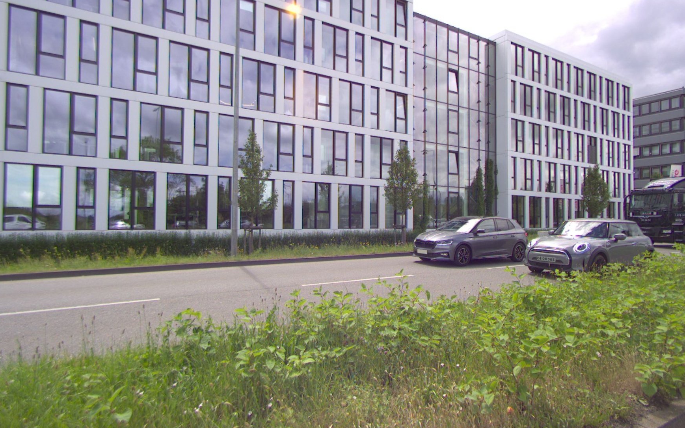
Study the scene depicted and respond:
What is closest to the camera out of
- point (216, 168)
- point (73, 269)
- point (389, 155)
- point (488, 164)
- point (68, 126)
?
point (73, 269)

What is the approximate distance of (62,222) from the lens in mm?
18663

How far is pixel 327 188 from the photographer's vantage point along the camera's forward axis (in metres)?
26.4

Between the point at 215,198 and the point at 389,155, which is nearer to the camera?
the point at 215,198

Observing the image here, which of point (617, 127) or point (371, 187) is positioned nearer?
point (371, 187)

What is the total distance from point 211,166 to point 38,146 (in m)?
7.91

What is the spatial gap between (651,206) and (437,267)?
1601cm

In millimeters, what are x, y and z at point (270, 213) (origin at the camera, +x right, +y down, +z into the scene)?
(-4494, -64, 24374)

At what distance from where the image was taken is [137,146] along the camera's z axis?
806 inches

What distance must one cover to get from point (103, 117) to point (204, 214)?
6.84 m

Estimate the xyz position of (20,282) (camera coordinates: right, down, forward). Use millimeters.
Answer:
(-6504, 1337, 7862)

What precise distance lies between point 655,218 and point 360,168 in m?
17.0

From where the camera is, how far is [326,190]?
26.5 metres

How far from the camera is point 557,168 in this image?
40691 mm

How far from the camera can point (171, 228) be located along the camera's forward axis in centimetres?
2097

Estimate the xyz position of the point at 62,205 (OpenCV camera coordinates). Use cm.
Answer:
(-1342, -40, 1864)

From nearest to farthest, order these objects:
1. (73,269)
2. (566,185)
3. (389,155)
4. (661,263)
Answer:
(661,263) → (73,269) → (389,155) → (566,185)

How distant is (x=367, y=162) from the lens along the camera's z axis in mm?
28008

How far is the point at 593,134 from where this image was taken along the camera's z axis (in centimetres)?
4478

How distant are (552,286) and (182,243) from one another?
726 inches

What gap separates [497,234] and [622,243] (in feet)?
10.6

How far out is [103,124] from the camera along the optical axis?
768 inches

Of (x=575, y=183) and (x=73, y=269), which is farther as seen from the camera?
(x=575, y=183)
